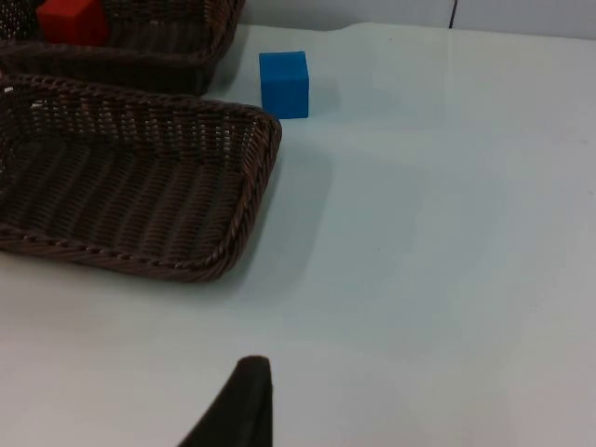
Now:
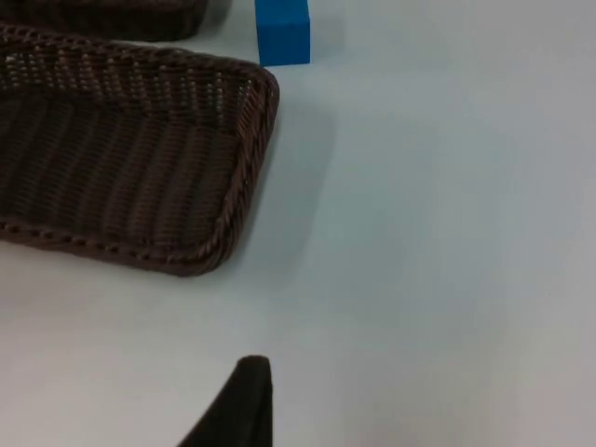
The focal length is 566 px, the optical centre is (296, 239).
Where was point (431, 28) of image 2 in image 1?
[416, 91]
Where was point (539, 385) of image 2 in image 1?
[534, 392]
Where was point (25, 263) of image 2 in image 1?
[36, 282]
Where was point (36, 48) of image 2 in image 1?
[60, 96]
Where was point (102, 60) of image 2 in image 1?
[121, 106]
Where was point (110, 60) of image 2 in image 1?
[127, 105]
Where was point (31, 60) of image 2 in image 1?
[54, 107]
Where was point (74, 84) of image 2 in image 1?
[93, 128]
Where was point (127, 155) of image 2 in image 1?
[139, 189]
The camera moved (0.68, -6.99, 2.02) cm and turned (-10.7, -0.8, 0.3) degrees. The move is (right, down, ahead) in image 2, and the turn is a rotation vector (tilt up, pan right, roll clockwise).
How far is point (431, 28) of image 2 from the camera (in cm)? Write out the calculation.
In image 1: (416, 91)
Lens distortion: small
Corrected for the turn = (416, 91) rotated by (10.7, 0.8, -0.3) degrees = (432, -31)
Parallax in y = -31 − 28 = -59 px
Pixels from centre = -31 − 239 = -270 px
Depth = (focal length × move down − pixels from centre × move ahead) / parallax = (566 × (-6.99) − (-270) × 2.02) / (-59) = (-3956.34 − (-545.4)) / (-59) = -3410.94 / (-59) = 57.8 cm
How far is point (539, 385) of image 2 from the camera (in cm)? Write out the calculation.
In image 1: (534, 392)
Lens distortion: small
Corrected for the turn = (534, 392) rotated by (10.7, 0.8, -0.3) degrees = (536, 282)
Parallax in y = 282 − 385 = -103 px
Pixels from centre = 282 − 239 = 43 px
Depth = (focal length × move down − pixels from centre × move ahead) / parallax = (566 × (-6.99) − 43 × 2.02) / (-103) = (-3956.34 − 86.86) / (-103) = -4043.2 / (-103) = 39.3 cm
